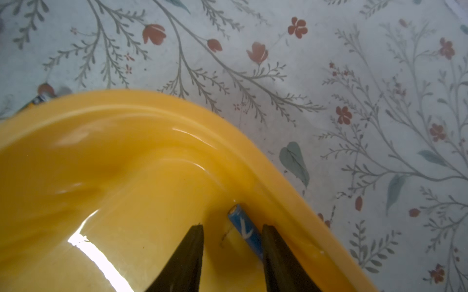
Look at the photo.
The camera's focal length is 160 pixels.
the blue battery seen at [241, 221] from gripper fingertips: 0.009m
